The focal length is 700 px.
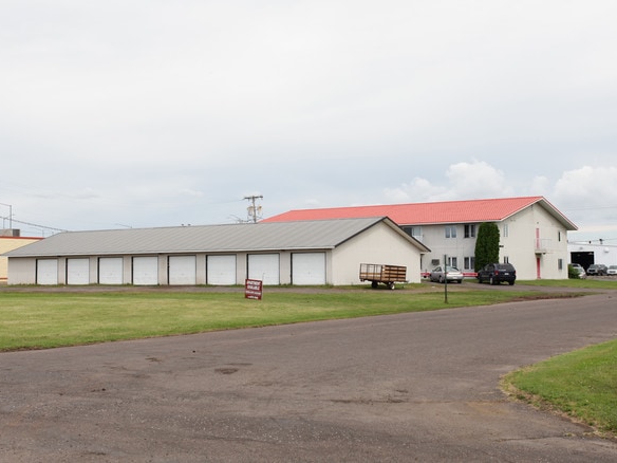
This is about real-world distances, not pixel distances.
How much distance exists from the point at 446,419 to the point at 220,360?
6.58 metres

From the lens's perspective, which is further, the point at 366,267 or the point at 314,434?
the point at 366,267

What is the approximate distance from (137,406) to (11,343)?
10206mm

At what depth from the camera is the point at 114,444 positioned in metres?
7.35

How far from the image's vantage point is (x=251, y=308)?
29885 mm

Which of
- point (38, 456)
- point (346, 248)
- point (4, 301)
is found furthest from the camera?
point (346, 248)

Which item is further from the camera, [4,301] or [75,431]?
[4,301]

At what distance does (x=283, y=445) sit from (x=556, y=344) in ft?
38.1

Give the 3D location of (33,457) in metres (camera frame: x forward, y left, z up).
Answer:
(6.87, 2.72, -2.23)

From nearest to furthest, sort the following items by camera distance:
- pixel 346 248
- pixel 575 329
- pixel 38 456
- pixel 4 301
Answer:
1. pixel 38 456
2. pixel 575 329
3. pixel 4 301
4. pixel 346 248

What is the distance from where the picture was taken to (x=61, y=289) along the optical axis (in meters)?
51.8

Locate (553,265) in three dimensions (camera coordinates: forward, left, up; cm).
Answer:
(7173, -2512, -353)

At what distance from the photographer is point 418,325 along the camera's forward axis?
74.4ft

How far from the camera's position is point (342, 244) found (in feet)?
163

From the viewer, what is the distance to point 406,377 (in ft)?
39.7

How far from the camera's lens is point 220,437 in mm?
7714

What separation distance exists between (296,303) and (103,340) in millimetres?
14638

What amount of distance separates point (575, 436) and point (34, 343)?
1442 cm

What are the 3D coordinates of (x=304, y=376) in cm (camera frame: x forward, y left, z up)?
(1220, 7, -255)

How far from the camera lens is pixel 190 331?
21.4 meters

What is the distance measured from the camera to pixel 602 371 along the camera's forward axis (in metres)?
11.5

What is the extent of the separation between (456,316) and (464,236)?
41.0 m

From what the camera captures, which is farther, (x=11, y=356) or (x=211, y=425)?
(x=11, y=356)
